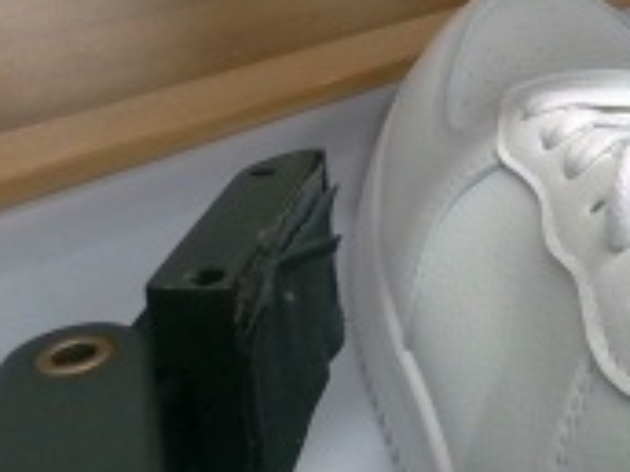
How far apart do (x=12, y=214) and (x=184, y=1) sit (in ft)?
0.365

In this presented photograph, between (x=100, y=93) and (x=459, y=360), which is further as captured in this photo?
(x=100, y=93)

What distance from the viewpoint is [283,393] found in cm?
8.9

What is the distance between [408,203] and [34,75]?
5.76 inches

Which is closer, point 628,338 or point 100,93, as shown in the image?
point 628,338

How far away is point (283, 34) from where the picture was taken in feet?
0.989

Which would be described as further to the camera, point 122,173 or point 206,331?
point 122,173

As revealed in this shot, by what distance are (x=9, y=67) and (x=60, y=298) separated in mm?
94

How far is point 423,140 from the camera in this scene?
199 millimetres

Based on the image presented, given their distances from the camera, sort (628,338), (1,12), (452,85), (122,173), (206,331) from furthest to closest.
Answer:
(1,12), (122,173), (452,85), (628,338), (206,331)

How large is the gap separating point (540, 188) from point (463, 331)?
0.032 metres

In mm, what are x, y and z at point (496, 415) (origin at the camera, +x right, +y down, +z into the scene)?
(32, 32, 140)

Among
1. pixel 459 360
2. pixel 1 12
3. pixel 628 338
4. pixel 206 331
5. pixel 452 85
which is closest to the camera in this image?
pixel 206 331

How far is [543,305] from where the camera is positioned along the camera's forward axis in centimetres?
13.2

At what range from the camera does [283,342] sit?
8.9cm

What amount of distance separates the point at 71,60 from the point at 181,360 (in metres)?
0.224

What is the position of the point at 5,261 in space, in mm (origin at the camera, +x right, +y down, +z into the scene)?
(-79, 7, 232)

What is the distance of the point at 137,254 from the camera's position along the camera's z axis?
0.771 ft

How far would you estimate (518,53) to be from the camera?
21.7 cm

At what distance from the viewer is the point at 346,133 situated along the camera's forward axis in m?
0.271

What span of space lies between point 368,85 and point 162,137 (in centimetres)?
7.4

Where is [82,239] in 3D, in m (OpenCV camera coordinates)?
(-0.062, 0.001, 0.238)

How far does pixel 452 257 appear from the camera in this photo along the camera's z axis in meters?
0.168
